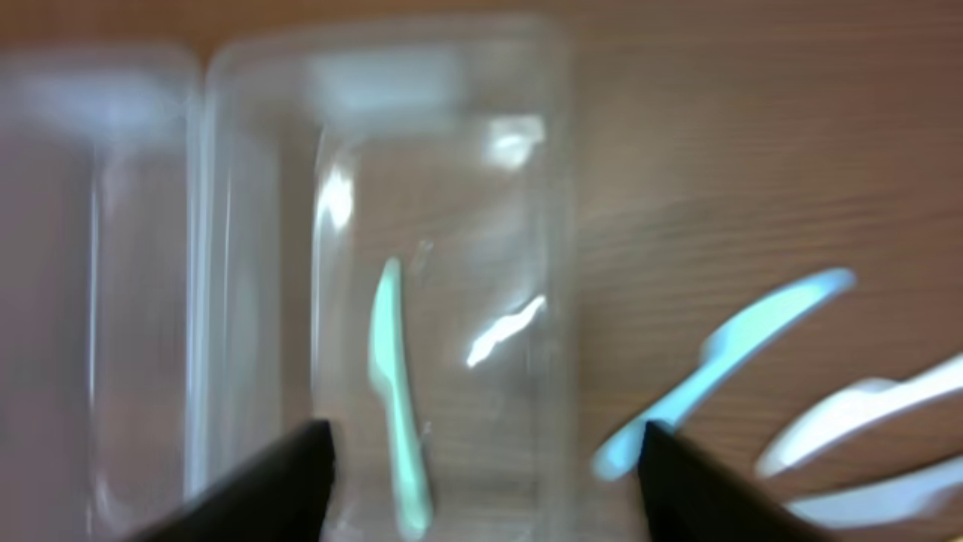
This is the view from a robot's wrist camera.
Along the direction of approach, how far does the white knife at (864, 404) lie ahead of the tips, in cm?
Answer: Approximately 16.2 cm
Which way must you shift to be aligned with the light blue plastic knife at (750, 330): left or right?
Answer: Right
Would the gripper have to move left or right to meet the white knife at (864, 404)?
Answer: Right
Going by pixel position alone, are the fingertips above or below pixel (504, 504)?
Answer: Above
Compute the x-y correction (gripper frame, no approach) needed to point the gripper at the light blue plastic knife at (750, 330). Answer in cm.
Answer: 17.1 cm right; 9.2 cm down
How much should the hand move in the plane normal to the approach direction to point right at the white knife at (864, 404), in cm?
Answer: 23.3 cm right; 12.4 cm down
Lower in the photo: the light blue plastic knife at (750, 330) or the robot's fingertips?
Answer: The robot's fingertips
